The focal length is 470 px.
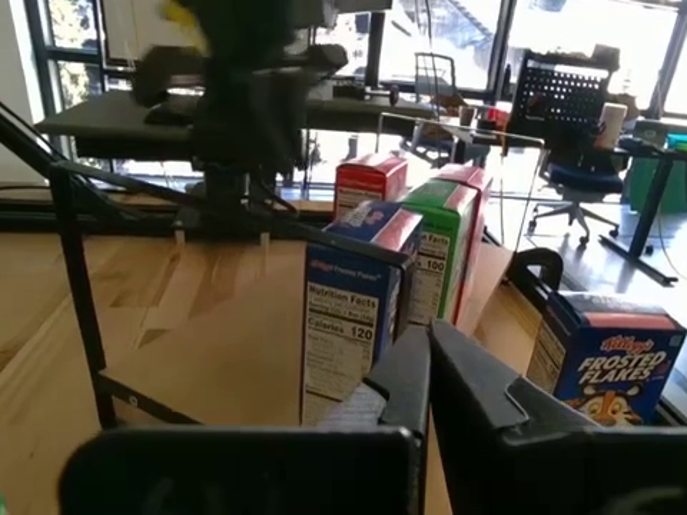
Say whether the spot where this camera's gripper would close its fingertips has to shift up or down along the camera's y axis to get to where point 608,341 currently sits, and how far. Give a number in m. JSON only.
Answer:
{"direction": "down", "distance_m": 0.030}

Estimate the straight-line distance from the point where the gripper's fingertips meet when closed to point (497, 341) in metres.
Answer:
0.376

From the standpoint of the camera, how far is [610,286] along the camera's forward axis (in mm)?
2585

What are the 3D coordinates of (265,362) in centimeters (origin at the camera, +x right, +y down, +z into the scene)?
(-5.4, 7.3, 33.1)

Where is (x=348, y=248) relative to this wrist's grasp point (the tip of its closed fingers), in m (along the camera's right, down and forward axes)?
(-0.018, -0.023, 0.095)

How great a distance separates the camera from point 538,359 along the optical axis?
299 millimetres

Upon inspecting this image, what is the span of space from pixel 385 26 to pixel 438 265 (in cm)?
129.8

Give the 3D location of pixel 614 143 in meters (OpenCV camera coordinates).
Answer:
(1.407, -0.592, 2.283)

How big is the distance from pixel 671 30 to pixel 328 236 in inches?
175.00

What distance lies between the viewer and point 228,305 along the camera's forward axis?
1.312ft

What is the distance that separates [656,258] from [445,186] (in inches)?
132.73

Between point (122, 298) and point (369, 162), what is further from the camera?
point (122, 298)

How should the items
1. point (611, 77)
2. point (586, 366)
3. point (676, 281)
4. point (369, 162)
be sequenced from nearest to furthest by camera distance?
point (586, 366) → point (369, 162) → point (611, 77) → point (676, 281)

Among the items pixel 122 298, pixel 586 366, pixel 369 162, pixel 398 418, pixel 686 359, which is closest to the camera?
pixel 398 418

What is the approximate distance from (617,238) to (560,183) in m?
0.623

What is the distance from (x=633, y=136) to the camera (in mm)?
2459

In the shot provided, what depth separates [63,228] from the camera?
0.899 feet

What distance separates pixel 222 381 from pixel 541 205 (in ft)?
11.435

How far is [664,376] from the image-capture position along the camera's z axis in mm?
267

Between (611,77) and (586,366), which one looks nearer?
(586,366)

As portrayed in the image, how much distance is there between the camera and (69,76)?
3.249m

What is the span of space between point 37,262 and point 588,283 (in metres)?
2.735

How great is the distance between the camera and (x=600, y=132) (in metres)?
2.243

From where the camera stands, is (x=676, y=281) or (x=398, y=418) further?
(x=676, y=281)

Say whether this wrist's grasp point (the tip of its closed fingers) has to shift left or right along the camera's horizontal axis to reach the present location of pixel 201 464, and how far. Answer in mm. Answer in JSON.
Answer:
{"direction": "left", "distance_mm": 32}

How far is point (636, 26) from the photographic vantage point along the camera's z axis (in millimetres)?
3331

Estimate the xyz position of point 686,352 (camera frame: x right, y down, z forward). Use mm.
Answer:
(1581, 440, 1993)
